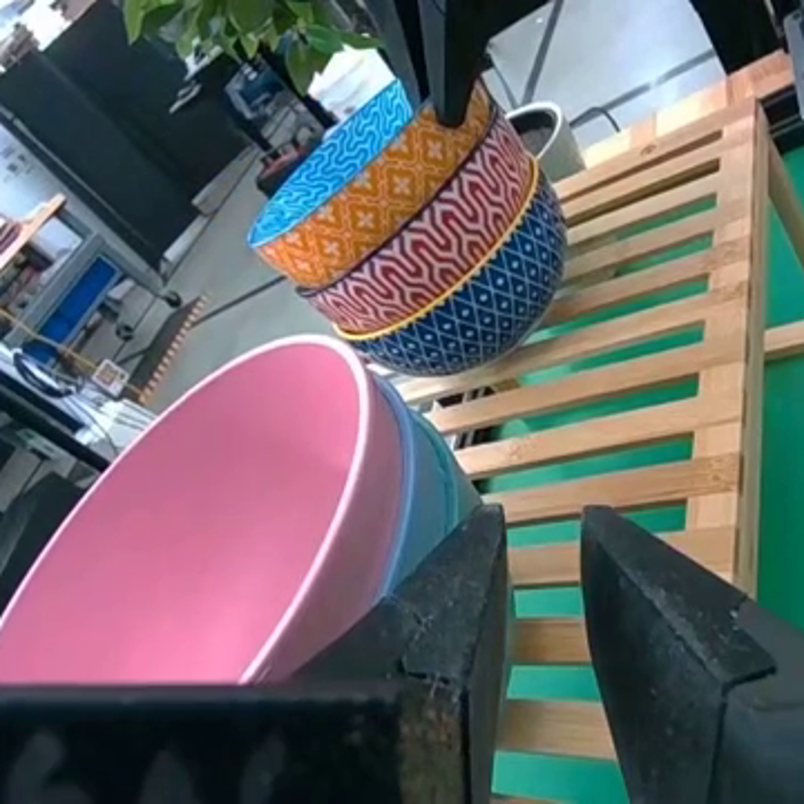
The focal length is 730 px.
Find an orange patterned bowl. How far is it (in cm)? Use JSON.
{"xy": [360, 188], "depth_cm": 26.2}
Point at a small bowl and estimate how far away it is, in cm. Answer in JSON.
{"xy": [443, 244], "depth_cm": 27.6}
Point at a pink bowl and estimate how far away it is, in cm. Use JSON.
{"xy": [211, 568], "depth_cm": 25.2}
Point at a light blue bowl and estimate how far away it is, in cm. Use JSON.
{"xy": [369, 121], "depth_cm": 33.6}
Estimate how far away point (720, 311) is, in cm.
27.5
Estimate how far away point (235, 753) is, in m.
0.04
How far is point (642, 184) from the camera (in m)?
0.37
